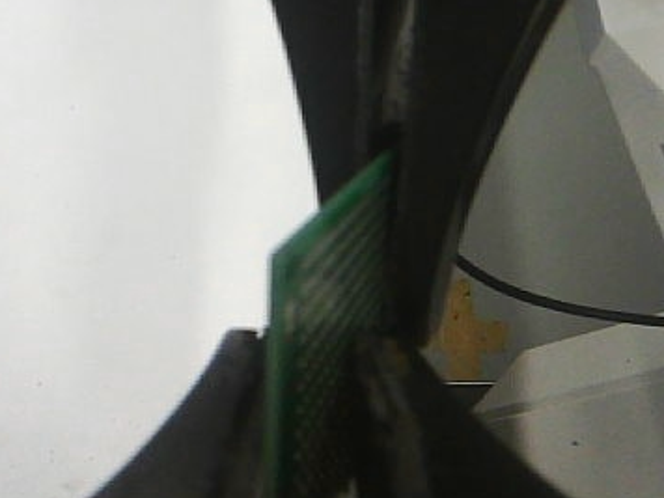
Which one is more distant from the lens: pixel x=275, y=263 or pixel x=357, y=329? Answer in a sentence.
=> It would be pixel x=357, y=329.
If I'm looking through this camera, how far away is pixel x=60, y=403? Answer in a sentence.
=> The camera is 307 mm from pixel x=60, y=403.
From this vantage point, how far off is pixel x=114, y=262? Tell me briefly.
=> Roughly 331 mm from the viewpoint.
Compute the depth of pixel x=506, y=193 in camera coordinates. Answer in a sentence.
=> It's roughly 1243 mm from the lens.
Pixel x=332, y=209 or pixel x=17, y=49, farther from camera? Answer in a sentence.
=> Pixel x=17, y=49 is further.
Estimate the true distance between pixel x=17, y=49 and pixel x=332, y=209. Tell me briefly.
=> 297 mm or so.
Please determine how far apart pixel x=357, y=329 and pixel x=60, y=403 are. Tell me briefly.
=> Best guess: 212 mm.
